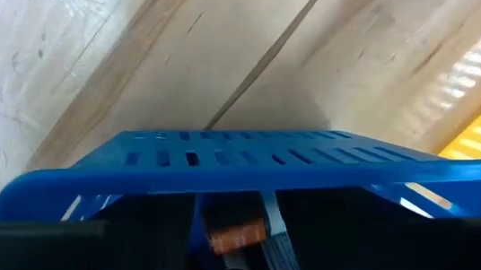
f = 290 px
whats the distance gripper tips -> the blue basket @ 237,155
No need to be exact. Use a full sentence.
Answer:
From the fingertips, the distance to the blue basket @ 237,155 comes to 0.04 m.
